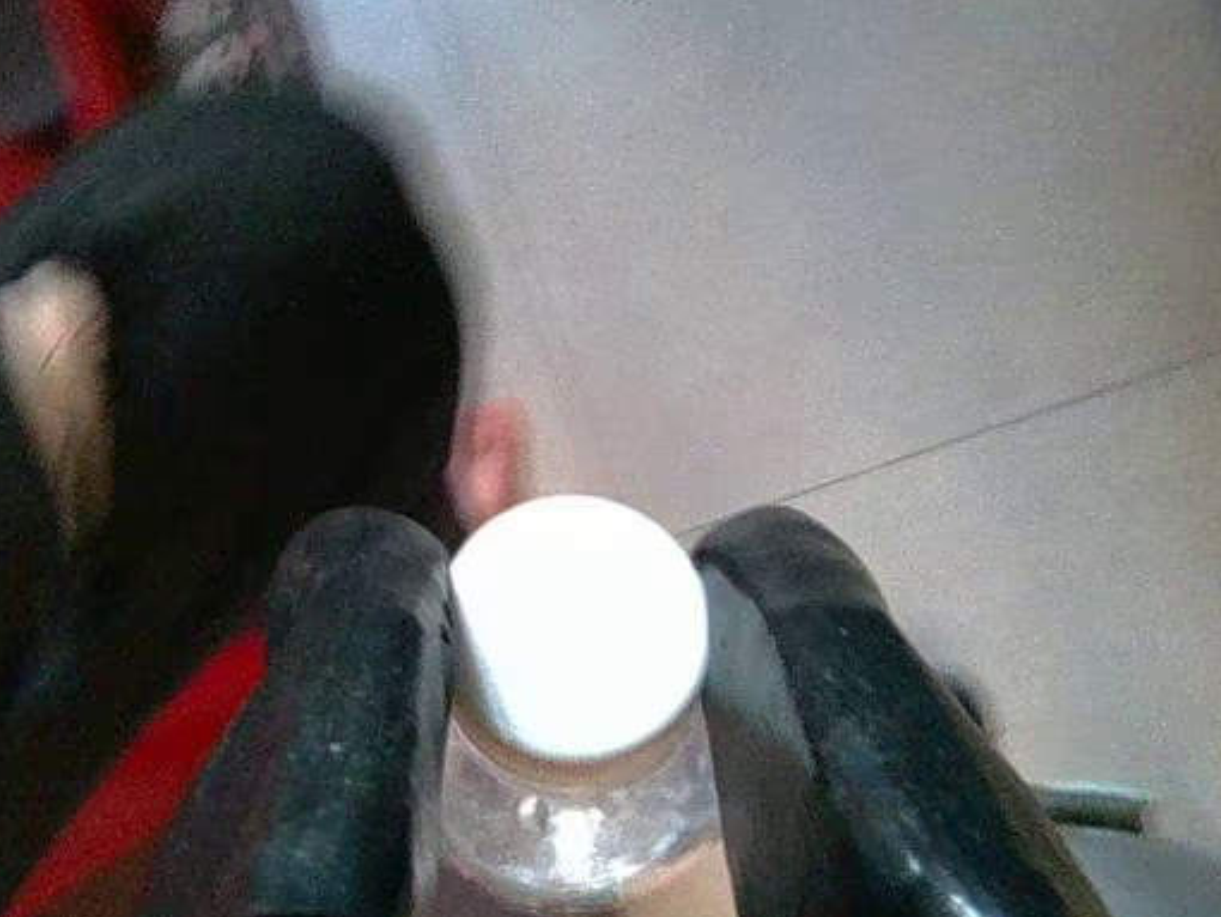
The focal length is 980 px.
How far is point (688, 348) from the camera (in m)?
0.665
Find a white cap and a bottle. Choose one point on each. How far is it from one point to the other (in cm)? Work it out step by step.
White cap: at (580, 602), depth ≈ 9.4 cm
Bottle: at (570, 817), depth ≈ 10.6 cm
Offset across the image ≈ 2.5 cm
Depth offset = 10.6 - 9.4 = 1.2 cm
Total distance = sqrt(offset across the image^2 + depth offset^2) = sqrt(2.5^2 + 1.2^2) = 2.8 cm
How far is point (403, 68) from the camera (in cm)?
72.6
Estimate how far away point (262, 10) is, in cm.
75.2
